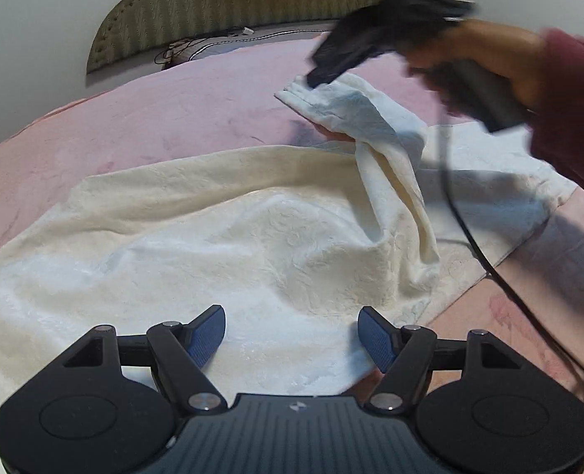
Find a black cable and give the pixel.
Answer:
[479,260]

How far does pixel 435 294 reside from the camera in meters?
0.172

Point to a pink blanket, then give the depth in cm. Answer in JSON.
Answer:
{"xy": [176, 114], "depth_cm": 39.9}

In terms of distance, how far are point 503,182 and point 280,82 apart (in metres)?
0.377

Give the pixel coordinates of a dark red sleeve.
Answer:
[583, 118]

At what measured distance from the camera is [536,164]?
0.955ft

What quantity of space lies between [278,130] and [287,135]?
0.053ft

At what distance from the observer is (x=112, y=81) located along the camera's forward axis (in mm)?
1137

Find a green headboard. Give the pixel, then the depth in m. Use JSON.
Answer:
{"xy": [234, 6], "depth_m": 1.213}

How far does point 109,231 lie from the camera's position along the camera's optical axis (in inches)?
8.33

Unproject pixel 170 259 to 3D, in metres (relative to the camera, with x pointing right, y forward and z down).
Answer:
(-0.074, 0.180, 0.013)

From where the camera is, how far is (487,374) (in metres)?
0.062

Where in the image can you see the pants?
(384, 135)

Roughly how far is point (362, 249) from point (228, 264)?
78 mm

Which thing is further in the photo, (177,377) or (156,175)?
(156,175)

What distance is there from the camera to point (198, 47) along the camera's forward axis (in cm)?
102.3

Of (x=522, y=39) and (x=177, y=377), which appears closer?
(x=177, y=377)

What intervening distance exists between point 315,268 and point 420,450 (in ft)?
0.427

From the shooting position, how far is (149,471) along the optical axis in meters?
0.038

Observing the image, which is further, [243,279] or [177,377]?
[243,279]

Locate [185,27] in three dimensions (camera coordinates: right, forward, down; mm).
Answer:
(-504, 1157, -983)

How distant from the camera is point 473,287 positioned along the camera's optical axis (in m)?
0.181
